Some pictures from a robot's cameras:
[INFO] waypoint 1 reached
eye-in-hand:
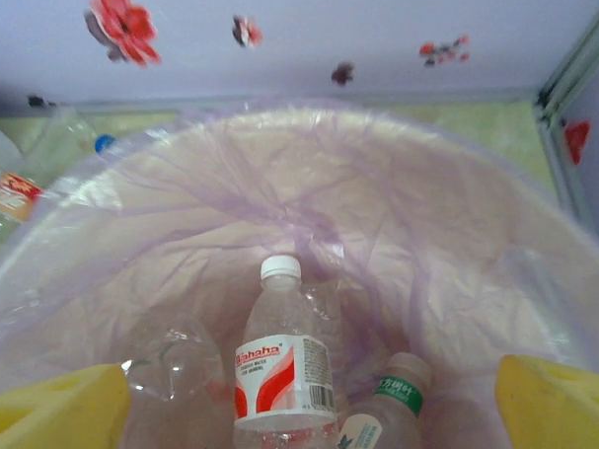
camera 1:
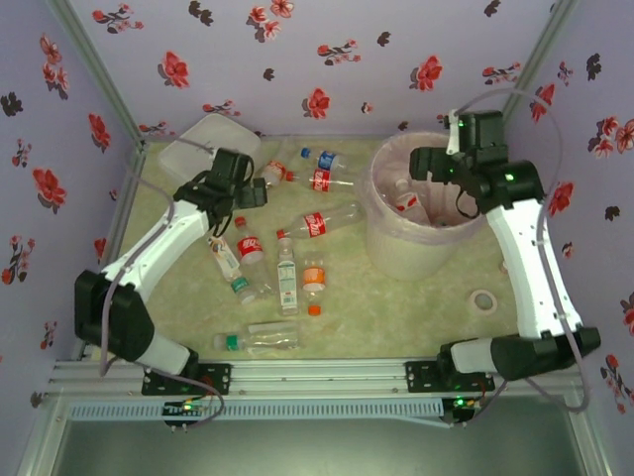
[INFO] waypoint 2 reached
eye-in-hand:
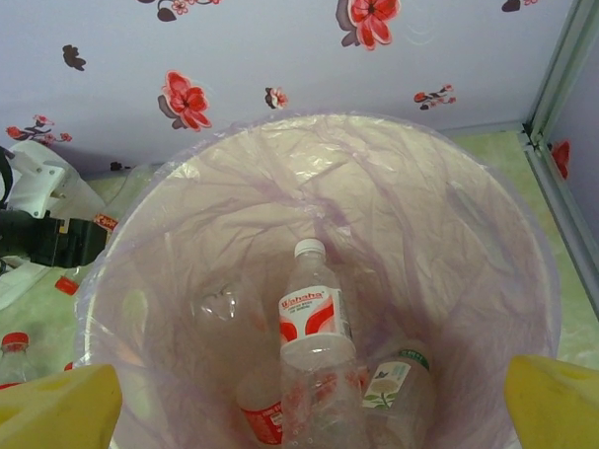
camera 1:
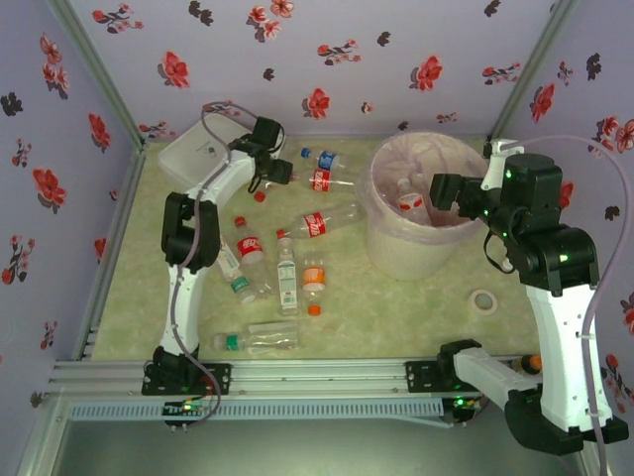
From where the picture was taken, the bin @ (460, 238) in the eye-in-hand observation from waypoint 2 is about 11.2 in away.
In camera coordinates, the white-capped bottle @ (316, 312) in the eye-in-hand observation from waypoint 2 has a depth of 12.9 in.
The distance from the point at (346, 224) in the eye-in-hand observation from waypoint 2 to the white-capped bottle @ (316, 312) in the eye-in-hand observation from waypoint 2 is 3.8 in.
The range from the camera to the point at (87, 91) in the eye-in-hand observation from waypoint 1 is 23.3 in.
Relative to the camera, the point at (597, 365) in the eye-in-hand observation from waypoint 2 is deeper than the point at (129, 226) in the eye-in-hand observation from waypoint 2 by 6.1 in.
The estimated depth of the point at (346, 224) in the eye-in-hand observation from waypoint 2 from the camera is 15.0 in.
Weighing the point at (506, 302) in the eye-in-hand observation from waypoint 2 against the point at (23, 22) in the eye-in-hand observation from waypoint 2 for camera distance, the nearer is the point at (506, 302) in the eye-in-hand observation from waypoint 2.
